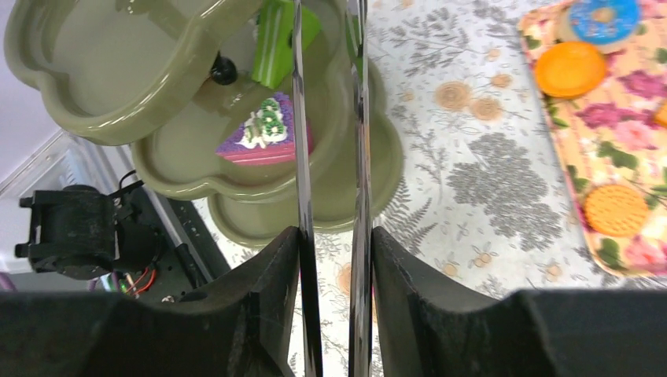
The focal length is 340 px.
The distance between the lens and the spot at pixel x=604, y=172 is 325 mm.
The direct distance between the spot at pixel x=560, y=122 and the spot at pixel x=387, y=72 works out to 202 mm.
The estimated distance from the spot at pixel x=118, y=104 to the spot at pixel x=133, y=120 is 27 mm.
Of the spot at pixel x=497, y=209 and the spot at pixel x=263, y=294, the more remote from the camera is the spot at pixel x=497, y=209.
